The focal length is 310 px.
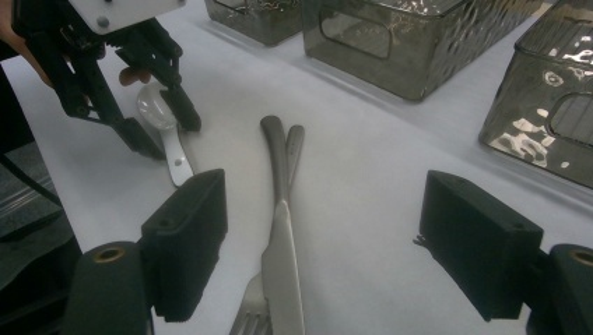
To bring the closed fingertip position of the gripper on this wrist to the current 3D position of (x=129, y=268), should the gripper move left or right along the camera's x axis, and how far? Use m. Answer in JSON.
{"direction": "left", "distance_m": 0.042}

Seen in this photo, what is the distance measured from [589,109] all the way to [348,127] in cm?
15.0

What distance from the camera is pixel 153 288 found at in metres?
0.067

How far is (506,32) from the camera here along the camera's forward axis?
1.064ft

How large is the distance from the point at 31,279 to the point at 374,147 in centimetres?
26.9

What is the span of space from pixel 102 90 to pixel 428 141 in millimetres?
242

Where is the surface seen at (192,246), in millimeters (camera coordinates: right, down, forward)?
(-25, 19, 73)

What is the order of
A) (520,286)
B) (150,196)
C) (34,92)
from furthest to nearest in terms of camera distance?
(34,92) → (150,196) → (520,286)

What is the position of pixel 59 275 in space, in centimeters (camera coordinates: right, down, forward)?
(-16.4, 7.5, 20.9)

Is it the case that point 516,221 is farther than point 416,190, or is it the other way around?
point 416,190

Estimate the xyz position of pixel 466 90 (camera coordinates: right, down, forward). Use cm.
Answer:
(15.6, -7.1, 27.7)

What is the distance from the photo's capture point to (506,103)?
19.8cm

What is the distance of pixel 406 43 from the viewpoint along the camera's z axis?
239 mm

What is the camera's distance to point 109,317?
0.049m

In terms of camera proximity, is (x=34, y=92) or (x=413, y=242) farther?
(x=34, y=92)

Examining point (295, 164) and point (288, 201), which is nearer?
point (288, 201)

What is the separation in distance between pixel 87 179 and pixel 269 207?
0.523 feet

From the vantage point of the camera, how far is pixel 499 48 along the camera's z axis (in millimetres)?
315

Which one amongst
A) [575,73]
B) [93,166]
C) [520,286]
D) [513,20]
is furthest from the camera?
[513,20]

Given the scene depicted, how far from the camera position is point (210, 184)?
0.087m

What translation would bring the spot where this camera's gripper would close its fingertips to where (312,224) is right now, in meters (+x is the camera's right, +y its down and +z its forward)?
(0.002, 0.031, 0.089)

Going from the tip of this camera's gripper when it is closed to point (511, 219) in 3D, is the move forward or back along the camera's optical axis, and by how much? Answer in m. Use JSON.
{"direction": "back", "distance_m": 0.045}

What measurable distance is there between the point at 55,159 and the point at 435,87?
34.8 centimetres

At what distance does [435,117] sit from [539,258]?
0.212 metres

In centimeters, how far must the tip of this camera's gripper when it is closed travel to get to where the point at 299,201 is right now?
10.3

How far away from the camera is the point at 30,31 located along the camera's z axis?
17.8cm

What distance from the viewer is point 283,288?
0.531ft
